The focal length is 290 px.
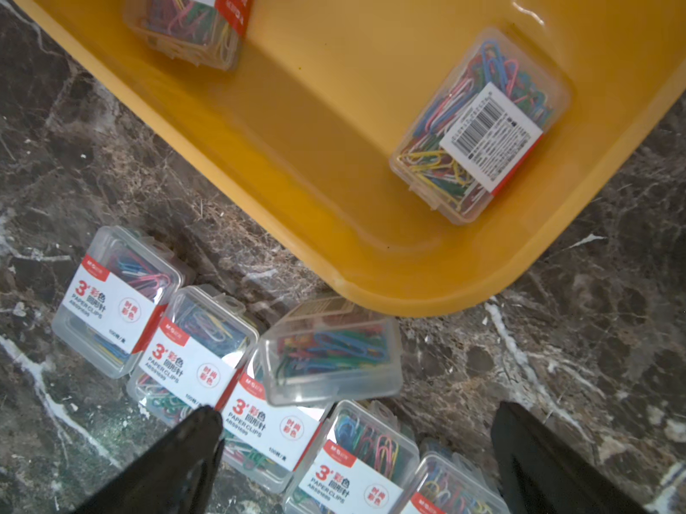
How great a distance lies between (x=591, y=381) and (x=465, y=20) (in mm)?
192

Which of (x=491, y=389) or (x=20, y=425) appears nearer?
(x=491, y=389)

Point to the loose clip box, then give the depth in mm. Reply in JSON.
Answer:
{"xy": [332, 351], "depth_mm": 109}

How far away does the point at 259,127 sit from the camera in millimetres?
164

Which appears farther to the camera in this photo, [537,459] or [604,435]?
[604,435]

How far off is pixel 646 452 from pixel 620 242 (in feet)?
0.36

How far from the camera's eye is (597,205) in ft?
0.47

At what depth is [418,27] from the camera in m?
0.15

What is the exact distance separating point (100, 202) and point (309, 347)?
0.17m

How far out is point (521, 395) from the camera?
6.26 inches

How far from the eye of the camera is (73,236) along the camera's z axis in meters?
0.20

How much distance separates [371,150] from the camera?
15.6 centimetres

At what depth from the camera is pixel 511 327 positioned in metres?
0.16

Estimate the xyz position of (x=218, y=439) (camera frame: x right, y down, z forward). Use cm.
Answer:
(-4.2, 5.8, 10.1)

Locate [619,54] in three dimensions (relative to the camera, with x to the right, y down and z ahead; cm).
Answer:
(10.8, -7.4, 10.6)

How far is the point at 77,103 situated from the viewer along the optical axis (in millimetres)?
186

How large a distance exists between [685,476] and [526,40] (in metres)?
0.23
